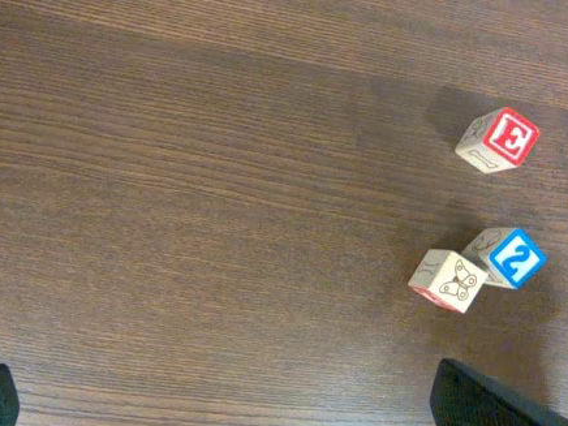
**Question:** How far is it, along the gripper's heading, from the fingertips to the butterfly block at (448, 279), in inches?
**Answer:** 6 inches

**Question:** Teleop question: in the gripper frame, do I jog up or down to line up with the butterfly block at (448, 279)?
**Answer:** down

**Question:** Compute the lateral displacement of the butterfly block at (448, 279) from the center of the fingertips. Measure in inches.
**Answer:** 6 inches to the right

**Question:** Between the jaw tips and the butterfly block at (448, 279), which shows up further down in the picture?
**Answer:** the jaw tips

